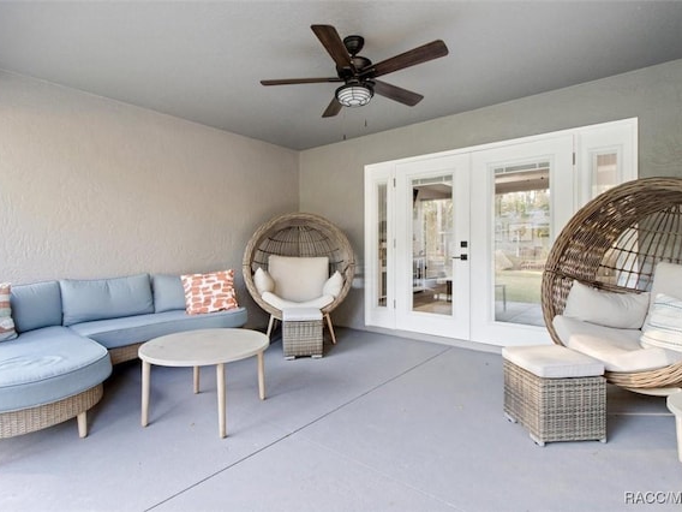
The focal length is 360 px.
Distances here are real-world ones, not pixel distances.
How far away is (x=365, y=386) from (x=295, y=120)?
288 centimetres

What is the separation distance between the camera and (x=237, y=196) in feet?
14.9

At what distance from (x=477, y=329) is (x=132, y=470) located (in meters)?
3.29

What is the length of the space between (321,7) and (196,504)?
2631 millimetres

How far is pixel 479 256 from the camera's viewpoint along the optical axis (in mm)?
3890

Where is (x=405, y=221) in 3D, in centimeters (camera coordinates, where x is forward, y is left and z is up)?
(444, -77, 42)

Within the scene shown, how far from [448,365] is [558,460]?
1466 mm

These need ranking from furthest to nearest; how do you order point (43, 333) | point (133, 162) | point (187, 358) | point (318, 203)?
point (318, 203), point (133, 162), point (43, 333), point (187, 358)

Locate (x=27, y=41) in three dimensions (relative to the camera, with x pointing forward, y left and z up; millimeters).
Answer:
(2393, 2128, 1453)

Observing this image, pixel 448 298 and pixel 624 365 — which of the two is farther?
pixel 448 298

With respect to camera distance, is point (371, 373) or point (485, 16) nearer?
point (485, 16)

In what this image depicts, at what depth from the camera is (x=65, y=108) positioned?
3.10m

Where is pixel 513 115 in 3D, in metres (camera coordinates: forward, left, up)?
(3.64, -1.69, 1.38)

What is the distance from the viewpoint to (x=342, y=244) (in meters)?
4.39

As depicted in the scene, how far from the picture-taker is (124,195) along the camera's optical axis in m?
3.51

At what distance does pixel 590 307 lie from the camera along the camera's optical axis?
113 inches

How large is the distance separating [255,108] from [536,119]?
274 cm

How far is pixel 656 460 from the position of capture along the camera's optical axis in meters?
1.91

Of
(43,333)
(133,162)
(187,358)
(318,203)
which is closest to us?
(187,358)

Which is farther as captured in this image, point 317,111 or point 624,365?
point 317,111

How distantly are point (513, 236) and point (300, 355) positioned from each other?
2.44 meters

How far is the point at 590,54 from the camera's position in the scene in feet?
9.04

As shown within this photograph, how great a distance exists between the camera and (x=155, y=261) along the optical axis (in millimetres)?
3760
